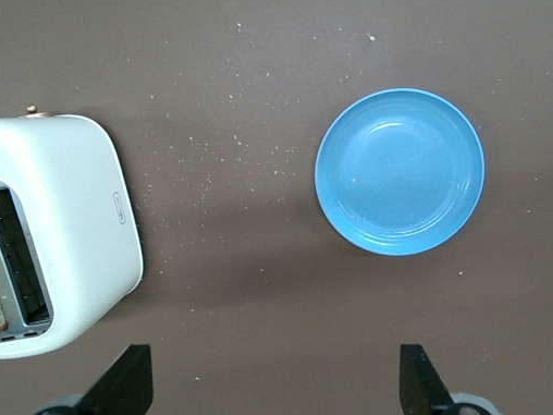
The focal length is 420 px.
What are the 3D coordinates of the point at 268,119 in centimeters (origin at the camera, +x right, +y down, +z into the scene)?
(-0.9, -10.6, 50.6)

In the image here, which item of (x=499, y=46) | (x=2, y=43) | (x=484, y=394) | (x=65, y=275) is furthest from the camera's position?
(x=484, y=394)

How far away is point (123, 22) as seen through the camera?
0.494 m

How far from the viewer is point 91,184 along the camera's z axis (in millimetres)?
450

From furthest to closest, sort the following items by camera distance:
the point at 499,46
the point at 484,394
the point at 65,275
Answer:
the point at 484,394 → the point at 499,46 → the point at 65,275

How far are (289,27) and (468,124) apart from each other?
235 millimetres

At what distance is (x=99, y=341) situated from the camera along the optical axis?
58.8 centimetres

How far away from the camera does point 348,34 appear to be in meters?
0.478

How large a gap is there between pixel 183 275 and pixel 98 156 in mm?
183

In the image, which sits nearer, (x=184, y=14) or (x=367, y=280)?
(x=184, y=14)

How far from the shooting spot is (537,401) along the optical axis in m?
0.562

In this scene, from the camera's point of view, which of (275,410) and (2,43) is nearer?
(2,43)

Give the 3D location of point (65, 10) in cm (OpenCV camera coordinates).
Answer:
(-24.4, -22.9, 49.6)

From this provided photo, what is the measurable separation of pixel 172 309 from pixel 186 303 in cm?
2.1

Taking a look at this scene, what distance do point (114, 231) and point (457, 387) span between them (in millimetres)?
487

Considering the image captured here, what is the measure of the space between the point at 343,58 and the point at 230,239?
0.261 metres

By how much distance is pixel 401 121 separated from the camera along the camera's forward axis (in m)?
0.487

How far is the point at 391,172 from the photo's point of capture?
1.649ft

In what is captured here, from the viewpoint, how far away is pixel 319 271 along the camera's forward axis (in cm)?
54.4

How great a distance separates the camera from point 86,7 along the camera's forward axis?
493 millimetres

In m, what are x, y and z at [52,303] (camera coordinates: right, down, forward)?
(-0.202, 0.087, 0.396)

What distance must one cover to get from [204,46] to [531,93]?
39.2cm
